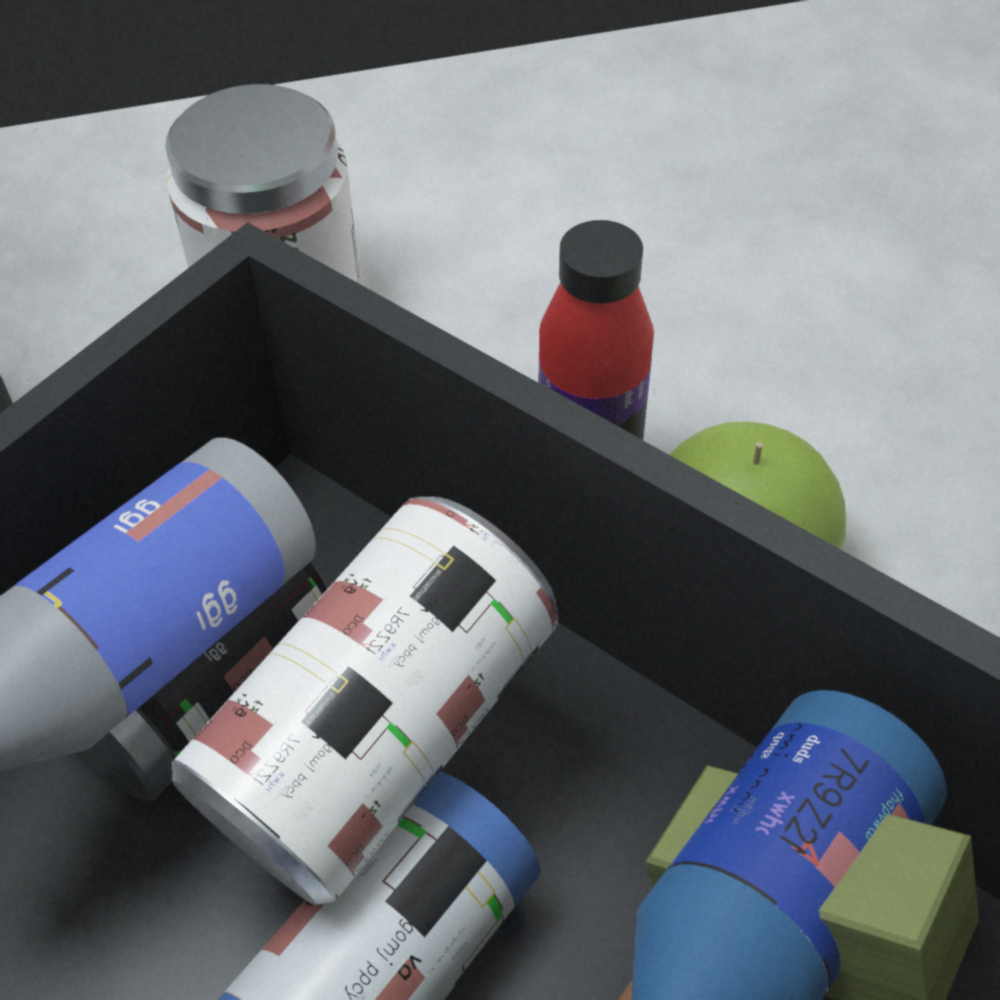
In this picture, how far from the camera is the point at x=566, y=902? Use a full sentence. Along the camera's viewing axis, the point at x=566, y=902 is 48.9 centimeters out.
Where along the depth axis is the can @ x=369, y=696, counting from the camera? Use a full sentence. The distance from the camera to the can @ x=369, y=696 comes out to 41.6 centimeters.
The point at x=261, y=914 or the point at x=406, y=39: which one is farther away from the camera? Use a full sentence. Of the point at x=261, y=914 and the point at x=406, y=39, the camera is farther from the point at x=406, y=39.
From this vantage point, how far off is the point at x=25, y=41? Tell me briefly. The depth at the point at x=25, y=41 is 215.2 centimeters.
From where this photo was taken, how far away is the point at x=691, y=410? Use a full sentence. The range from the camera to the point at x=691, y=410 is 63.2 centimeters.
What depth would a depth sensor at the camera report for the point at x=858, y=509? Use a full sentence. The distance from the camera to the point at x=858, y=509 is 59.6 centimeters.
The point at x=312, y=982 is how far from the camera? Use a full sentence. Measured from the camera, the point at x=312, y=982 is 41.8 centimeters away.
